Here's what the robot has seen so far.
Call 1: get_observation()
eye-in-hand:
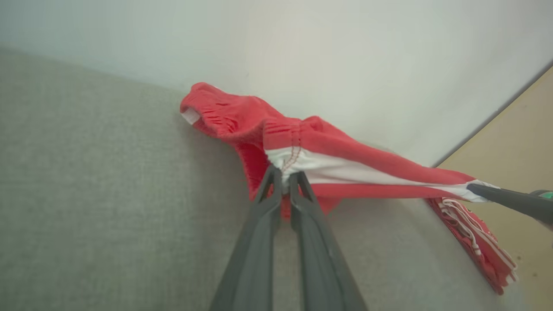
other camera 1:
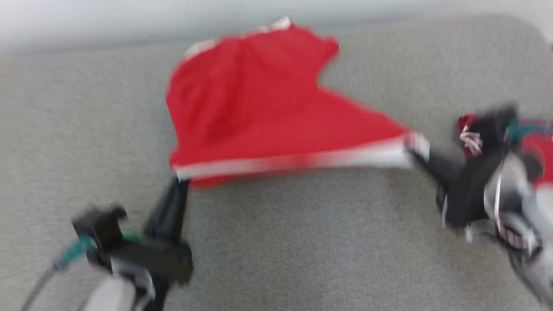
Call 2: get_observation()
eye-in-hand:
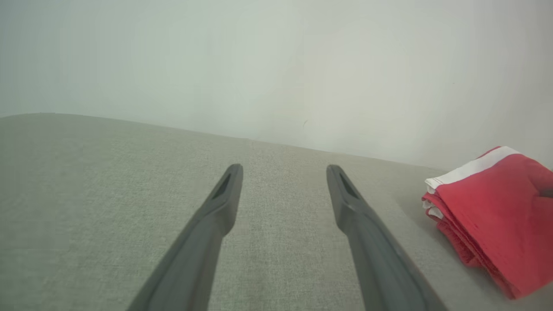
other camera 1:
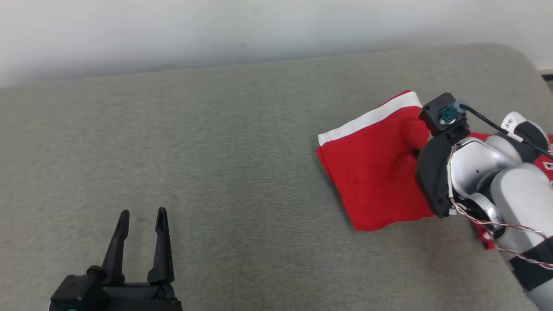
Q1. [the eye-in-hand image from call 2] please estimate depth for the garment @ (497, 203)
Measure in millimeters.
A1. 249

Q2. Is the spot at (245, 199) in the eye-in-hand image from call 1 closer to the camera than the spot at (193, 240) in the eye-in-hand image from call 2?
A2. No

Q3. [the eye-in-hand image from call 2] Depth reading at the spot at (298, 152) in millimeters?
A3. 406

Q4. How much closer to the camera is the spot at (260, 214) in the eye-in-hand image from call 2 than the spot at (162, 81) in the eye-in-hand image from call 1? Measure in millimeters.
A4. 190

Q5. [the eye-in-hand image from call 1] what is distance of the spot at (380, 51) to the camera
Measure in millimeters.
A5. 546

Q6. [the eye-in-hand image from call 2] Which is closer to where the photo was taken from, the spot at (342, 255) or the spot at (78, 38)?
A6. spot at (342, 255)

